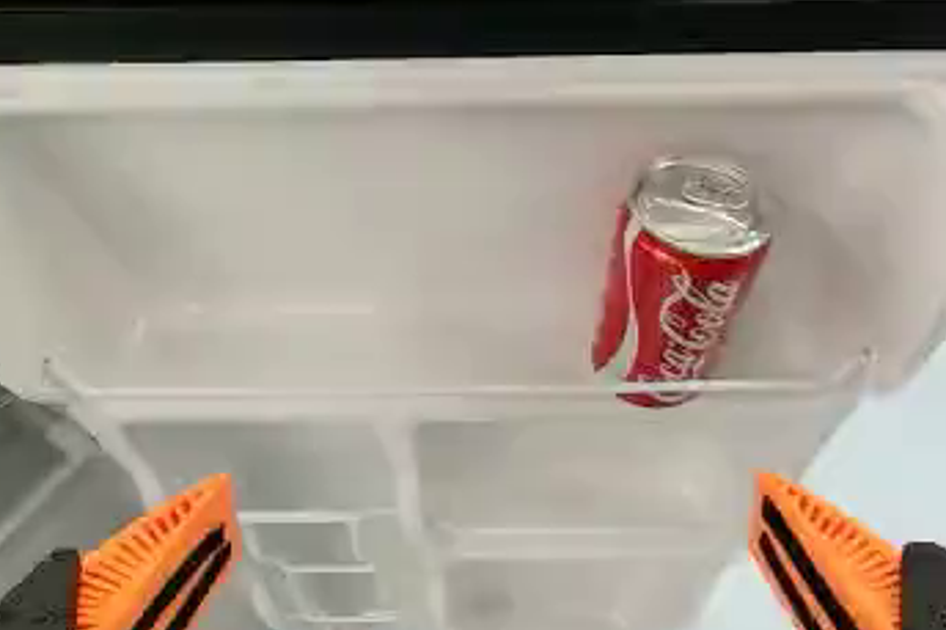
**Question:** i wonder if the red can is wider than 4.1 inches
A. Yes
B. No
**Answer:** B.

**Question:** how long the red can in real life
A rough figure will do.
**Answer:** 4 inches

**Question:** between the white bin and the red can which is further from camera
A. the white bin
B. the red can
**Answer:** A.

**Question:** Estimate, in the real 3D scene, the distance from the red can at [691, 237] to the white bin at [312, 279].
A. 7 inches
B. 4 inches
**Answer:** A.

